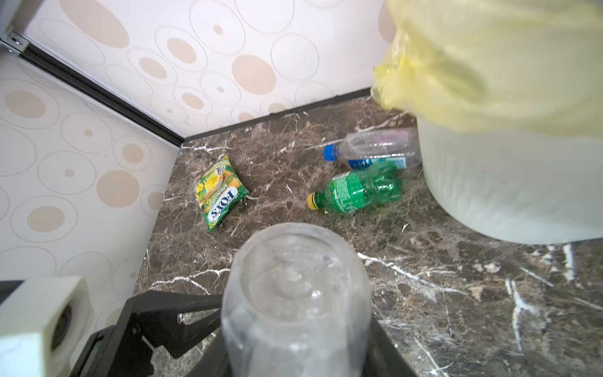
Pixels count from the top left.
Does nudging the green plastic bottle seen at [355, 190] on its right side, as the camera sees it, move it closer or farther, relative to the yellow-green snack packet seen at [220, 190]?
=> Closer.
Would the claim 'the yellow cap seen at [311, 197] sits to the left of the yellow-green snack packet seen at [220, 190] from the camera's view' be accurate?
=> No.
